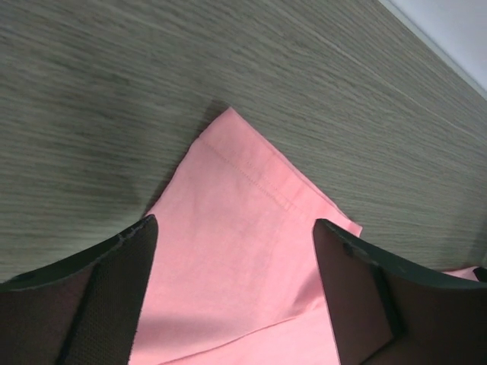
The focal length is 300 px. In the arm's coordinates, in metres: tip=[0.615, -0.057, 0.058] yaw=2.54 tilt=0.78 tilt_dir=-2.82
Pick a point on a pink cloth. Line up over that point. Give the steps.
Pink cloth: at (233, 296)
Where the gripper would land: (207, 200)
Offset right in the image ~ 0.020 m
Offset up in the image ~ -0.077 m
Image right, in the arm's axes = (cos(yaw), sin(yaw)) = (cos(2.54), sin(2.54)) = (-0.824, 0.566)
Image up, in the arm's axes = (-sin(yaw), cos(yaw)) = (-0.566, -0.824)
Move = offset right * image right + offset up * image up = 0.020 * (-0.824, 0.566) + (-0.077) * (-0.566, -0.824) = (0.027, 0.075) m
Target = tip + move = (0.615, -0.057) + (0.027, 0.075) = (0.642, 0.018) m
Length of the move = sqrt(0.027**2 + 0.075**2) = 0.080 m
Lined up before the move (within 0.02 m)? 0.080 >= 0.02, so no
